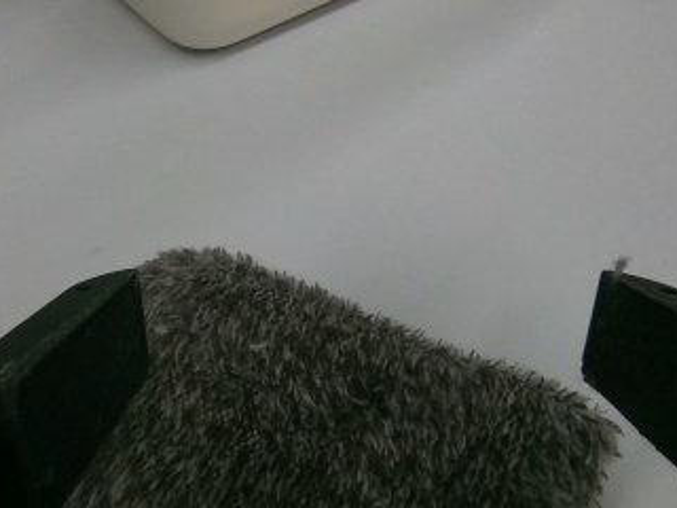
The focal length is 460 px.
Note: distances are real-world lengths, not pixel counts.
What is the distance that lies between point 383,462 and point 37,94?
0.263 m

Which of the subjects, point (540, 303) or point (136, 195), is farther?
point (136, 195)

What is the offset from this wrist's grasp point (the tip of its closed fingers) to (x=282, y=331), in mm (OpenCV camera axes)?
(-21, 14, 12)

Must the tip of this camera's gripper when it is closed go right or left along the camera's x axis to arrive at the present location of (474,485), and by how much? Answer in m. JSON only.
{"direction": "right", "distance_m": 0.025}

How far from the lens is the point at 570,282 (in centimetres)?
16.7

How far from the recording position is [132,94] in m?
0.242

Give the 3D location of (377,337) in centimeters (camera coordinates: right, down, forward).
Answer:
(1.0, 2.2, 12.2)

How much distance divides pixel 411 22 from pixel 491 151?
11.6 centimetres

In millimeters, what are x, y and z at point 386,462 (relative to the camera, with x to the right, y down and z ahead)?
(12, 51, 113)

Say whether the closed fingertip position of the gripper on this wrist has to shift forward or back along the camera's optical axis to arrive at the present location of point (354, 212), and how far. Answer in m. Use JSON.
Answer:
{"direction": "forward", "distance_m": 0.075}

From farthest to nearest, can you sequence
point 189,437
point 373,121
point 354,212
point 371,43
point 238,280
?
point 371,43, point 373,121, point 354,212, point 238,280, point 189,437

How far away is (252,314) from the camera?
0.130m

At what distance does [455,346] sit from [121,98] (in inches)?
8.32

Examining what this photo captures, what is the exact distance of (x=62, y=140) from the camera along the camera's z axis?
0.733 feet

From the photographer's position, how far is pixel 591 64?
24.2 centimetres

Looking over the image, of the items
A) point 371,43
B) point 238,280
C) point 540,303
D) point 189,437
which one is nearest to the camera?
point 189,437

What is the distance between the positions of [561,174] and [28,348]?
19.9cm

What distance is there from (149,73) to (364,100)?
12.4 centimetres

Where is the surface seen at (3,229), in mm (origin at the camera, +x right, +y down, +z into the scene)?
(-144, -10, 191)

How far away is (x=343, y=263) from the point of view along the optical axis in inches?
6.88

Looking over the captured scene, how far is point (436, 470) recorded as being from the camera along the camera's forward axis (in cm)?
10.9

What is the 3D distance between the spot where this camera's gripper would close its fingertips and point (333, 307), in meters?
0.018

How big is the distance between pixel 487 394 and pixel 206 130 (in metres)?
0.178

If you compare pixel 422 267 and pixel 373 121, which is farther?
pixel 373 121

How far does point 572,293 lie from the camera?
0.538 ft

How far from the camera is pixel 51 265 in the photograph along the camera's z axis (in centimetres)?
17.9

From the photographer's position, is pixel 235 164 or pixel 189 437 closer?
pixel 189 437
